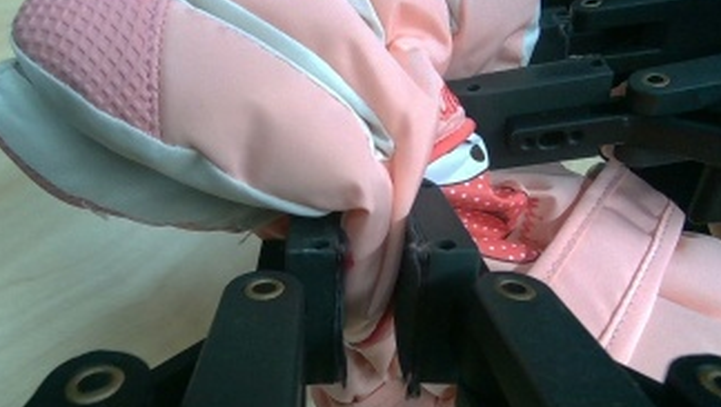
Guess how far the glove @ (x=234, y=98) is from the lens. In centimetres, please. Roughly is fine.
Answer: 7 centimetres.
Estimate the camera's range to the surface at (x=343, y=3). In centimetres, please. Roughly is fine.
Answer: 8 centimetres.
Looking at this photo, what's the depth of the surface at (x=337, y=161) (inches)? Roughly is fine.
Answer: 3 inches.
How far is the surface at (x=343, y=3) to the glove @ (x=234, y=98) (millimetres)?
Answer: 25 millimetres.
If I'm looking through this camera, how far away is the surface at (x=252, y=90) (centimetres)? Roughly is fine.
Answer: 7 centimetres.
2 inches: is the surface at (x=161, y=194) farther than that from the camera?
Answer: Yes.
